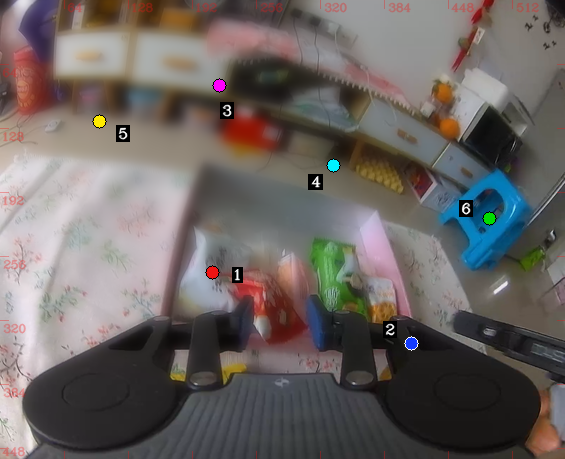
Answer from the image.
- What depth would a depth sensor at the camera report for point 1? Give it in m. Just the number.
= 0.197
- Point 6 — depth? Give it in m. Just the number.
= 1.245
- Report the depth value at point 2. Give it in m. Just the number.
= 0.074
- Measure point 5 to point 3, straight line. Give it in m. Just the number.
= 0.525
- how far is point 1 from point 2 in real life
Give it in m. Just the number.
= 0.157
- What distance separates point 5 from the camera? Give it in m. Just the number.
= 0.823
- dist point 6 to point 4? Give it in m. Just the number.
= 1.056
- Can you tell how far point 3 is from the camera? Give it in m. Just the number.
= 0.813
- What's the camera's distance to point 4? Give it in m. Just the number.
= 1.141
